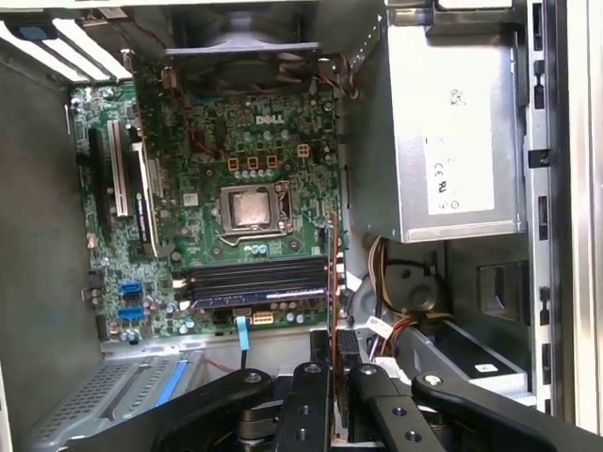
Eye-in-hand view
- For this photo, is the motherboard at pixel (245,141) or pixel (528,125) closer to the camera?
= pixel (528,125)
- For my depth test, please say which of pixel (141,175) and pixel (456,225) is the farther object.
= pixel (141,175)
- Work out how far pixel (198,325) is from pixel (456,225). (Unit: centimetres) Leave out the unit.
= 25.8
